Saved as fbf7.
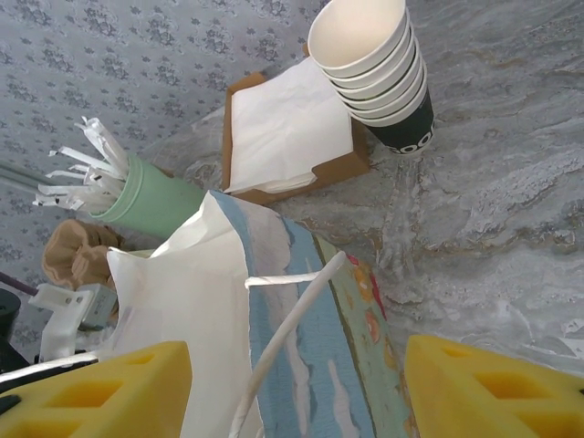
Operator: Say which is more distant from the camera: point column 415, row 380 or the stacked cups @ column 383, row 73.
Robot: stacked cups @ column 383, row 73
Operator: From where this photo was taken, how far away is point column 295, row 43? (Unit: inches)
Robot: 23.9
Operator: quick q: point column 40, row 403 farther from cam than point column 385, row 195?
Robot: No.
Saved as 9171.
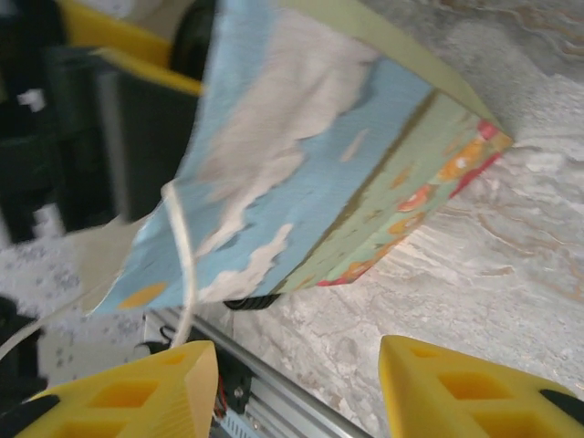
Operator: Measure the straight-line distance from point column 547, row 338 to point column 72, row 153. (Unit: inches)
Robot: 12.6
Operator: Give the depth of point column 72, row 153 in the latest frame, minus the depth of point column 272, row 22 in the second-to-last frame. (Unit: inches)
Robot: -17.8
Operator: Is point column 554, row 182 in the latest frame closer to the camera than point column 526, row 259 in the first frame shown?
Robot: Yes.
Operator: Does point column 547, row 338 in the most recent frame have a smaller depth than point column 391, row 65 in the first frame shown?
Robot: Yes.
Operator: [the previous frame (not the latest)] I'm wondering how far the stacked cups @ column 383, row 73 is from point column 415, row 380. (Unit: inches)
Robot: 10.9
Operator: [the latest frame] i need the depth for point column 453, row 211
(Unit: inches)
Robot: 12.6
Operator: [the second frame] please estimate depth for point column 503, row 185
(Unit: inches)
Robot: 11.4
